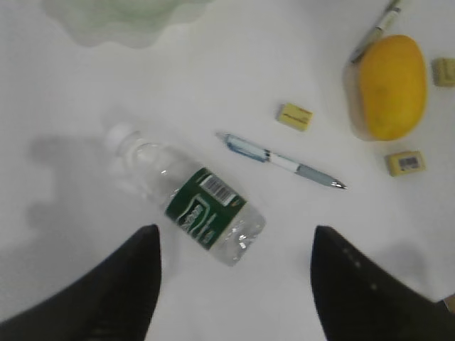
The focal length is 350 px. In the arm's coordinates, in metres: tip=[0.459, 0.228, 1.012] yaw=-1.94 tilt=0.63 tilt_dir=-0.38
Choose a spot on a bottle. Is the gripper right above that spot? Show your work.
Bottle: at (192, 195)
Where the gripper would land: (228, 249)
Offset right in the picture ≈ -0.032 m
Offset up in the picture ≈ 0.047 m
Picture right, in the arm's axes = (cos(yaw), sin(yaw)) = (cos(-1.94), sin(-1.94)) = (-0.361, -0.933)
Picture up, in the arm's axes = (-sin(yaw), cos(yaw)) = (0.933, -0.361)
Move = offset right * picture right + offset up * picture up = -0.032 * (-0.361, -0.933) + 0.047 * (0.933, -0.361) = (0.055, 0.013) m
New position = tip + move = (0.459, 0.228) + (0.055, 0.013) = (0.514, 0.241) m
Distance to move = sqrt(0.055^2 + 0.013^2) = 0.057 m
Lined up (within 0.02 m)? 0.057 >= 0.02, so no
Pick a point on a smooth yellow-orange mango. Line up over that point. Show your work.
Smooth yellow-orange mango: at (392, 67)
Where the gripper would land: (228, 249)
Offset right in the picture ≈ 0.163 m
Offset up in the picture ≈ 0.180 m
Picture right, in the arm's axes = (cos(yaw), sin(yaw)) = (cos(-1.94), sin(-1.94)) = (-0.361, -0.933)
Picture up, in the arm's axes = (-sin(yaw), cos(yaw)) = (0.933, -0.361)
Move = offset right * picture right + offset up * picture up = 0.163 * (-0.361, -0.933) + 0.180 * (0.933, -0.361) = (0.109, -0.217) m
New position = tip + move = (0.459, 0.228) + (0.109, -0.217) = (0.568, 0.011) m
Distance to move = sqrt(0.109^2 + (-0.217)^2) = 0.243 m
Already lined up (within 0.02 m)? 0.243 >= 0.02, so no
